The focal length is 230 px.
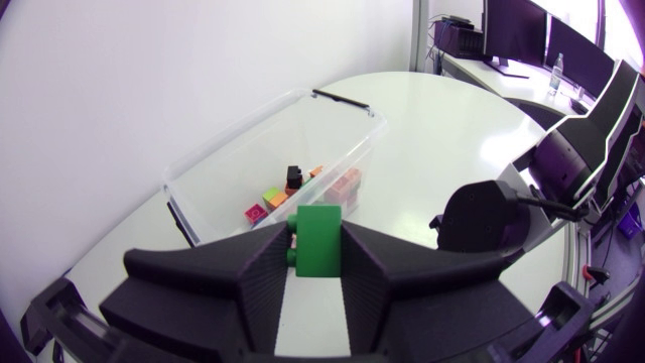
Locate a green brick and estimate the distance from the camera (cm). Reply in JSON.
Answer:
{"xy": [321, 240], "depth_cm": 9.2}

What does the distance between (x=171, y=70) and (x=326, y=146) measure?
1.276 ft

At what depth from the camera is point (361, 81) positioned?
833mm

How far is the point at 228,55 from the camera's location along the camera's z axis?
0.51 meters

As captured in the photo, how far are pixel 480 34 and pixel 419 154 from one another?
1192 millimetres

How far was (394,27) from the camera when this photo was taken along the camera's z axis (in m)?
1.06

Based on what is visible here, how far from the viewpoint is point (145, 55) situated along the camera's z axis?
0.35 meters

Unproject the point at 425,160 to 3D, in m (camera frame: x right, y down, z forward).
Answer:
(0.258, -0.008, 0.479)

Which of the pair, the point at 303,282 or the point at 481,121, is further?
the point at 481,121

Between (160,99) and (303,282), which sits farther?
(160,99)

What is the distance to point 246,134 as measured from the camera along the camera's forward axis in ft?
1.14

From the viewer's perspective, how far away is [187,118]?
19.68 inches

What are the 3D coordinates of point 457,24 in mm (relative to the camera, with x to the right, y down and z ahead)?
(861, -835, 975)

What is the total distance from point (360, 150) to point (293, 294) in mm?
229

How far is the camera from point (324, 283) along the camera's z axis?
0.31 meters

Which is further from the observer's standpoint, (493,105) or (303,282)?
(493,105)

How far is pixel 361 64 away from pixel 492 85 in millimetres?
661

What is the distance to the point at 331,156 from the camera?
1.408 feet
